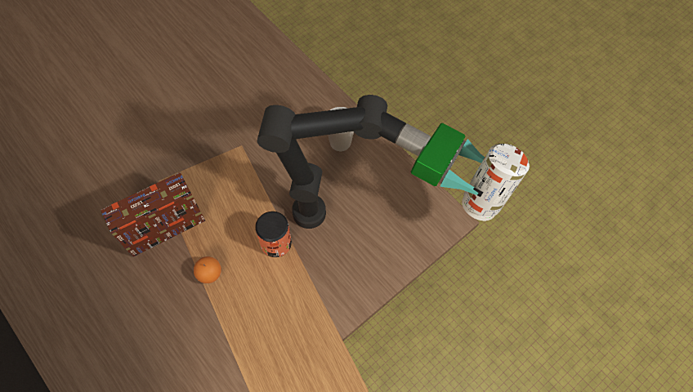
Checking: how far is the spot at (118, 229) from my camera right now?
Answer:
1.24m
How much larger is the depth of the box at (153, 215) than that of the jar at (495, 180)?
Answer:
0.19m
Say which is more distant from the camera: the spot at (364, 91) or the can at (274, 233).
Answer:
the spot at (364, 91)
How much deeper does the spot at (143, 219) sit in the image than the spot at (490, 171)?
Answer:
0.18m
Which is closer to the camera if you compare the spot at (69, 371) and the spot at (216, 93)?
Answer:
the spot at (69, 371)
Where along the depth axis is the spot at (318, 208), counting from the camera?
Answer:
1.39m
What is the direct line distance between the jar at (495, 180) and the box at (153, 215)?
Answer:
0.73m
